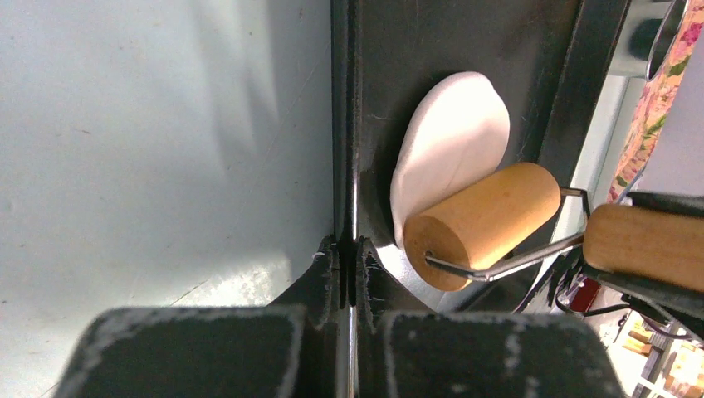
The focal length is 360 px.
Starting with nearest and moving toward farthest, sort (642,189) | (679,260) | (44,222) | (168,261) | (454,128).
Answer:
1. (44,222)
2. (168,261)
3. (679,260)
4. (454,128)
5. (642,189)

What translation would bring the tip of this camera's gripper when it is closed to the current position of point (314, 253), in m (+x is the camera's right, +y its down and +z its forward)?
(-0.015, 0.003, 0.000)

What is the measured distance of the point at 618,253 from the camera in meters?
0.142

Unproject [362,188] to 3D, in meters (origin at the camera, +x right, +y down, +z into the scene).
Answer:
(0.003, -0.005, 0.152)

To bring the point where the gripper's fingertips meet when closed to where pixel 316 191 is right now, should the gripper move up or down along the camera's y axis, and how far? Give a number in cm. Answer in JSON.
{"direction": "up", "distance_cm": 2.2}

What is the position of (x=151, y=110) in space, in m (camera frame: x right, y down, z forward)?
(-0.051, -0.022, 0.089)

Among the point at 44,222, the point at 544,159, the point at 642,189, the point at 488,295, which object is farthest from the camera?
the point at 642,189

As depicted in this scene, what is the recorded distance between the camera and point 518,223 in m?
0.178

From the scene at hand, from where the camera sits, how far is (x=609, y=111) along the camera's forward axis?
39.3 centimetres

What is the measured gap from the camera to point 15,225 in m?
0.079

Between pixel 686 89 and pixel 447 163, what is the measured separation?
2.208ft

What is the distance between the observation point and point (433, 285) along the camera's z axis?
17.5cm

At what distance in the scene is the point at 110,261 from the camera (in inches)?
3.77

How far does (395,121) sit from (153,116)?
93 millimetres

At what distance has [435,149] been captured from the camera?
0.549 ft

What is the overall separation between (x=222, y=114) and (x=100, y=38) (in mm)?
32

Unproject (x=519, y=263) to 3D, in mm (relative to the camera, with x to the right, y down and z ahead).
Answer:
(73, 28, 158)

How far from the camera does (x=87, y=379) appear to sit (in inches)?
1.22

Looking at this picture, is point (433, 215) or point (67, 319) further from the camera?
point (433, 215)

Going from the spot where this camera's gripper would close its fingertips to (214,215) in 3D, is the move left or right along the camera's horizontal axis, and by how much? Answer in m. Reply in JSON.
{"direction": "left", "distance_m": 0.042}

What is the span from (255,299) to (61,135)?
0.082 meters

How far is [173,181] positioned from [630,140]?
602 millimetres

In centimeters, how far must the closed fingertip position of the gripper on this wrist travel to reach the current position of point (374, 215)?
2.2

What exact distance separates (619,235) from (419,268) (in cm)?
8.4

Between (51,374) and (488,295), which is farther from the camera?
(488,295)

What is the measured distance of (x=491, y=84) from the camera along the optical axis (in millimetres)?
195

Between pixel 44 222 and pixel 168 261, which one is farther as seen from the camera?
pixel 168 261
